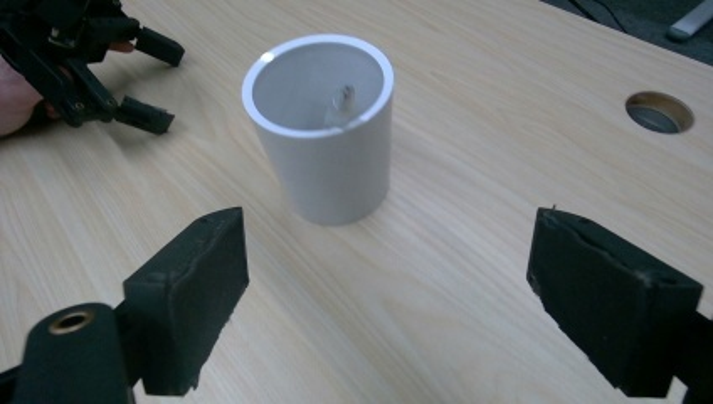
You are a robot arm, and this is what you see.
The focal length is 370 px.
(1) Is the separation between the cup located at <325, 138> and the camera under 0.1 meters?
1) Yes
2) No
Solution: 2
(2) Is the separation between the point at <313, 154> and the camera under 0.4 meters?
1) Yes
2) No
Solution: 1
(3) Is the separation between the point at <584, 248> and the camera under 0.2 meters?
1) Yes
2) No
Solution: 1
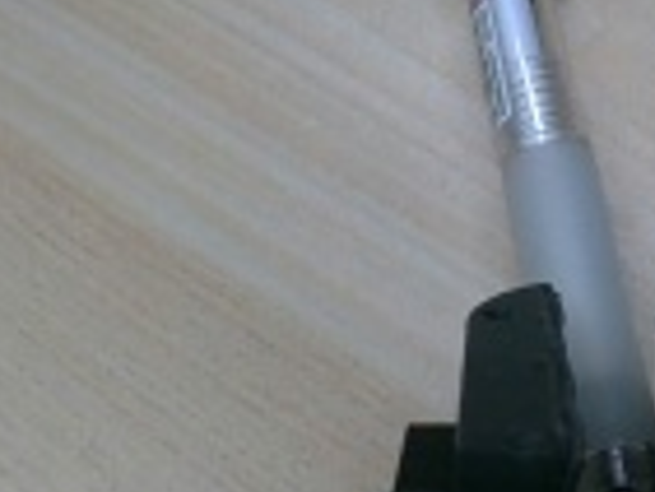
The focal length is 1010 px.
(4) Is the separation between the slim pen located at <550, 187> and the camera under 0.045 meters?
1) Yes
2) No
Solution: 2
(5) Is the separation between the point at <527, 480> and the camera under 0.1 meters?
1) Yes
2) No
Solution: 1
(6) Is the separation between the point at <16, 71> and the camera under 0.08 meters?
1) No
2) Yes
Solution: 1
